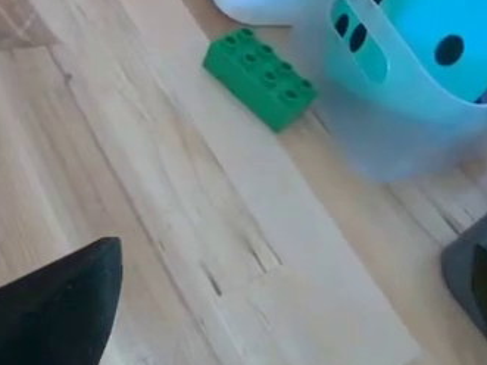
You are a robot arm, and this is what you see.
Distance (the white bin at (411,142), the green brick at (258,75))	94 mm.
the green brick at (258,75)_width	35 mm.
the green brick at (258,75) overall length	64 mm.
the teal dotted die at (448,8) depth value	249 mm.
